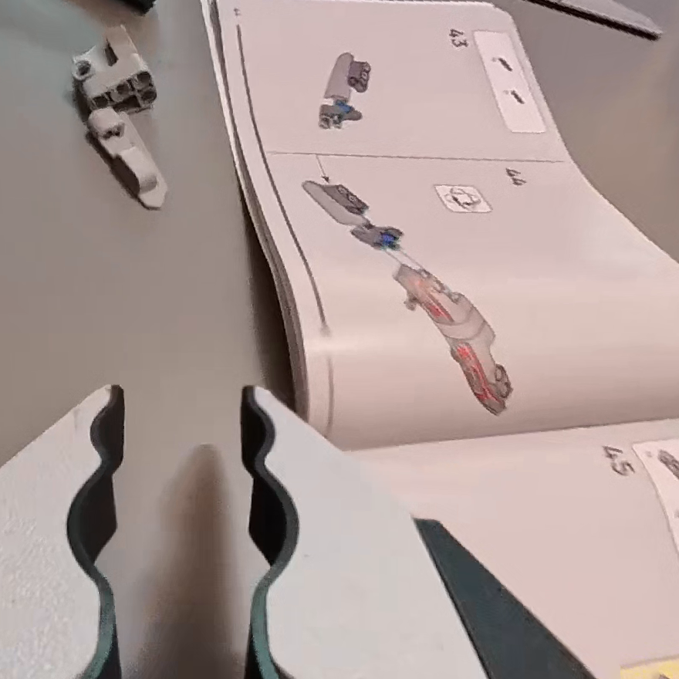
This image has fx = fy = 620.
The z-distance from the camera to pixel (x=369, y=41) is 0.277 m.
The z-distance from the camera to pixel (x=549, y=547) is 0.184 m.
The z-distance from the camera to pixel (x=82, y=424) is 0.106 m.
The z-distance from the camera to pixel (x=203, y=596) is 0.147 m.
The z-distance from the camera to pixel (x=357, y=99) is 0.258 m.
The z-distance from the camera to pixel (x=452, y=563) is 0.088 m.
